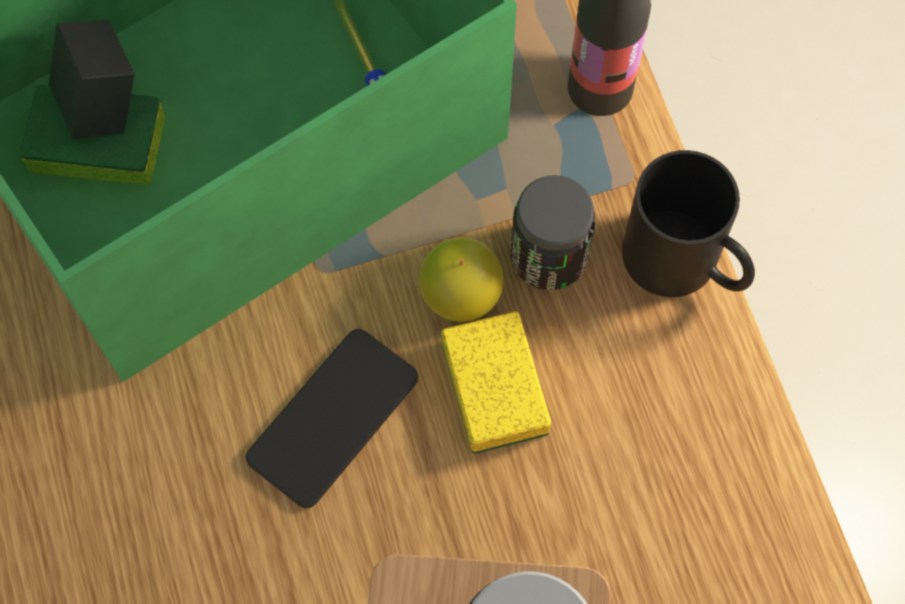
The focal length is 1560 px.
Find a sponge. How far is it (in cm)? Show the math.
Position in the image: (495, 382)
Edges: (479, 320), (512, 444)
Apparent size = √((512 - 479)² + (444 - 320)²) = 128 px
Physical size ≈ 10.7 cm
Distance from the camera = focal length · physical size / apparent size = 1560 · 10.7 / 128 = 130.4 cm
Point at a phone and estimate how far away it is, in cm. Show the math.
Position in the image: (332, 418)
Edges: (274, 486), (388, 349)
Apparent size = √((388 - 274)² + (486 - 349)²) = 178 px
Physical size ≈ 14.9 cm
Distance from the camera = focal length · physical size / apparent size = 1560 · 14.9 / 178 = 130.6 cm
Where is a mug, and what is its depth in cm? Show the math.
Position in the image: (686, 212)
Edges: (626, 228), (734, 218)
Apparent size = √((734 - 626)² + (228 - 218)²) = 108 px
Physical size ≈ 8.8 cm
Distance from the camera = focal length · physical size / apparent size = 1560 · 8.8 / 108 = 127.1 cm
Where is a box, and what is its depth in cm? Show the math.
Position in the image: (90, 78)
Edges: (87, 22), (96, 136)
Apparent size = √((96 - 87)² + (136 - 22)²) = 114 px
Physical size ≈ 9.6 cm
Distance from the camera = focal length · physical size / apparent size = 1560 · 9.6 / 114 = 131.4 cm
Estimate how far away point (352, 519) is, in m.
1.267
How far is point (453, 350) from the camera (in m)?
1.287
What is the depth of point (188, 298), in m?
1.255
